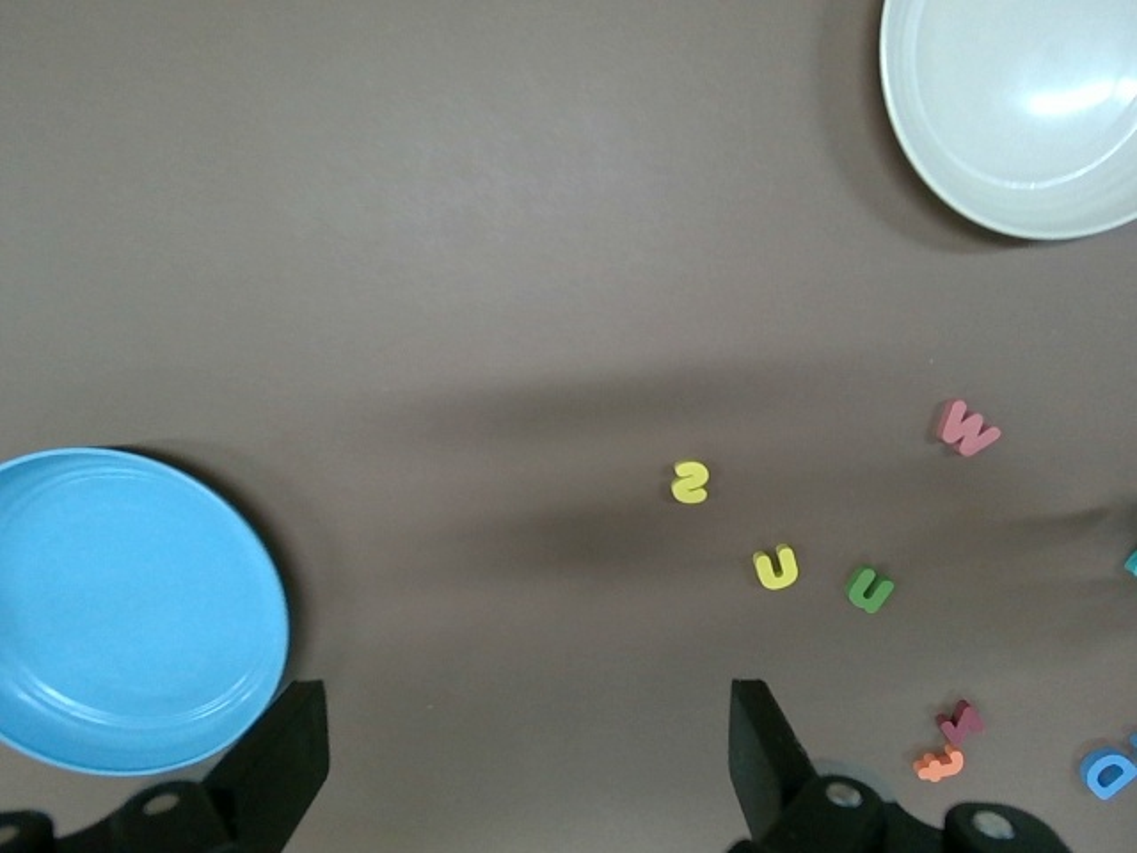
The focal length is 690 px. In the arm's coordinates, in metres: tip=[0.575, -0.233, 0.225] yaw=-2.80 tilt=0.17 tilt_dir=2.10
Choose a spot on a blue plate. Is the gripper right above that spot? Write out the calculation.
Blue plate: at (144, 612)
Where the gripper would land: (542, 440)
Error right in the image ≈ -0.237 m
Error up in the image ≈ -0.096 m
Image right, in the arm's axes = (cos(yaw), sin(yaw)) = (cos(-2.80), sin(-2.80)) = (-0.942, -0.335)
Image up, in the arm's axes = (-sin(yaw), cos(yaw)) = (0.335, -0.942)
Move = error right * image right + error up * image up = -0.237 * (-0.942, -0.335) + (-0.096) * (0.335, -0.942) = (0.191, 0.170) m
New position = tip + move = (0.575, -0.233) + (0.191, 0.170) = (0.766, -0.063) m
Length of the move = sqrt(0.191^2 + 0.170^2) = 0.256 m
Lined up (within 0.02 m)? 0.256 >= 0.02, so no
